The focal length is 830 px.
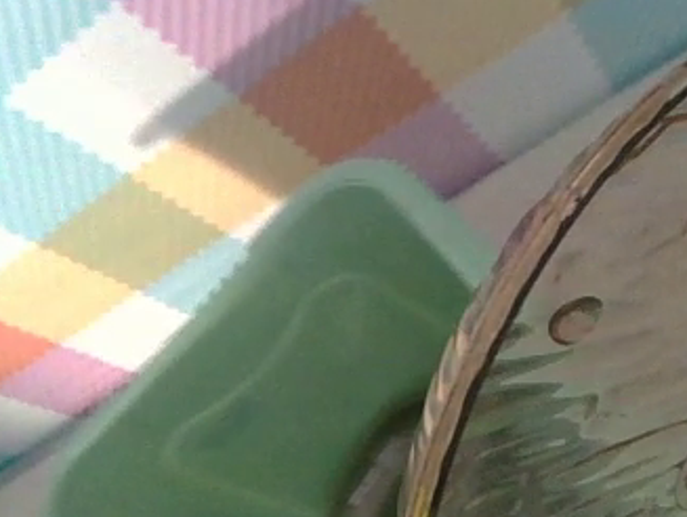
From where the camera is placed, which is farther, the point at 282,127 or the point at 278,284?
the point at 282,127

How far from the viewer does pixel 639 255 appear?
0.109 m

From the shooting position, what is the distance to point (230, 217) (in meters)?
0.565

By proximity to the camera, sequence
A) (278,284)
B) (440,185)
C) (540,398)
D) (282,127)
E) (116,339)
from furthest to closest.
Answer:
(116,339) > (440,185) > (282,127) > (278,284) > (540,398)

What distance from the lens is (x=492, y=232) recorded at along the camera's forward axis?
54.7cm

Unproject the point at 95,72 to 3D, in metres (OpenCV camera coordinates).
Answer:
(-0.130, -0.097, 0.450)

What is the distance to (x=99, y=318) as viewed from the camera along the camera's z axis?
626 mm

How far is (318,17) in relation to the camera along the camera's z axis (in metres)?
0.450

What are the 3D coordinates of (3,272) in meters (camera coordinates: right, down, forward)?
(-0.227, 0.010, 0.565)

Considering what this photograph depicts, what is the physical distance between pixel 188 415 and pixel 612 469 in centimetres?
32.6

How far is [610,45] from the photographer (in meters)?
0.507

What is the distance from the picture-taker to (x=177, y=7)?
0.428 metres

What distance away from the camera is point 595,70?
0.520m

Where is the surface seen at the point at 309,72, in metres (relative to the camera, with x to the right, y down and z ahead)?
(-0.018, -0.105, 0.478)

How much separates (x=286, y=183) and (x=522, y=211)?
0.155 metres

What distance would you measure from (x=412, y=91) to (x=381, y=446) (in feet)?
0.702

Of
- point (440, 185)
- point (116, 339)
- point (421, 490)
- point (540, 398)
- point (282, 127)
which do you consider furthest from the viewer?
point (116, 339)

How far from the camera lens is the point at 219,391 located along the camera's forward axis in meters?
0.417

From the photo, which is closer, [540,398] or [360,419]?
[540,398]

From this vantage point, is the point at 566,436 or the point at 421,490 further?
the point at 566,436

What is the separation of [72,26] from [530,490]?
0.381m

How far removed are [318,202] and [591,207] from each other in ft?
0.902

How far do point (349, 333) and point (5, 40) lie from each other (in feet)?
0.737
